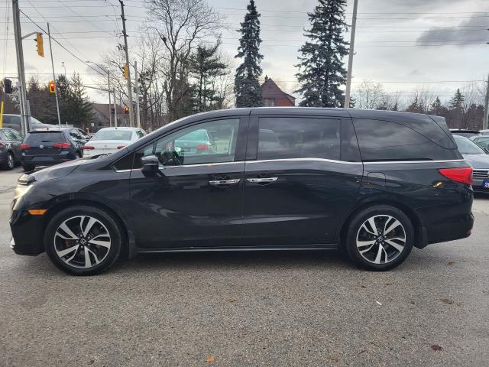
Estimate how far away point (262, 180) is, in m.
3.581
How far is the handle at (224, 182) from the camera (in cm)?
354.2
